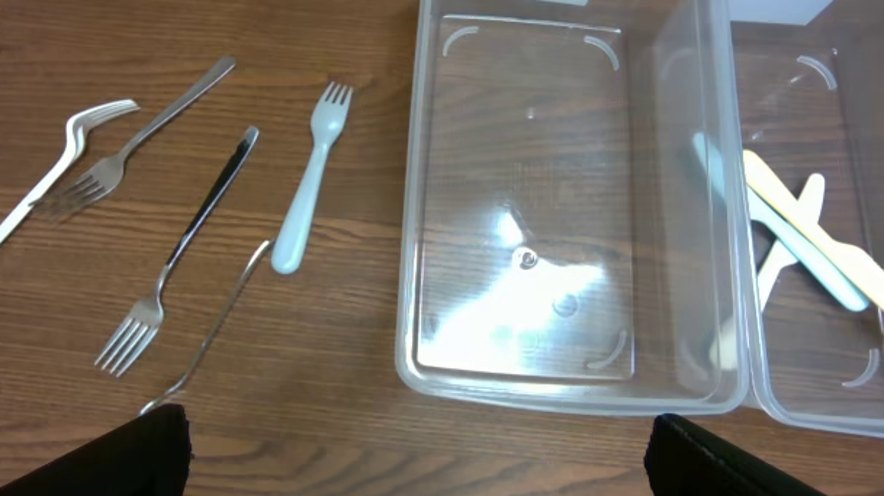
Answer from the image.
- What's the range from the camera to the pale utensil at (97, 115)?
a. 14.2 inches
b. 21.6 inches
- a
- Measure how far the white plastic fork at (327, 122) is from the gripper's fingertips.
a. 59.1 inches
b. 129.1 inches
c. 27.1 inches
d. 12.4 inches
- d
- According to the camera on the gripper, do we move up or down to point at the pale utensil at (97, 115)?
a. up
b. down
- a
